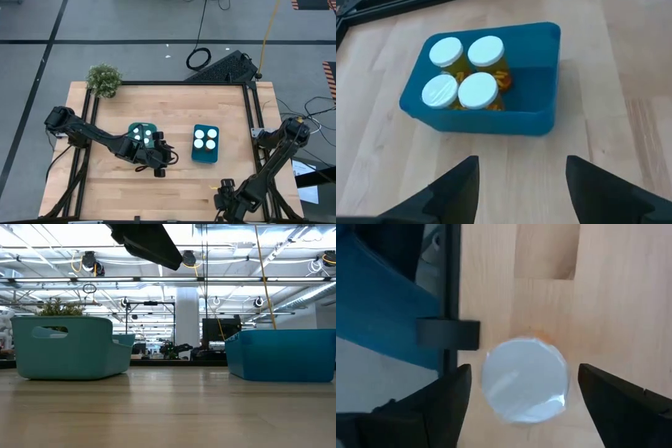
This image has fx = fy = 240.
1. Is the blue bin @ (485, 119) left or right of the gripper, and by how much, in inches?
Best guess: 1.1 inches to the left.
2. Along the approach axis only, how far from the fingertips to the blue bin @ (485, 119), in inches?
6.0 inches along the approach axis.
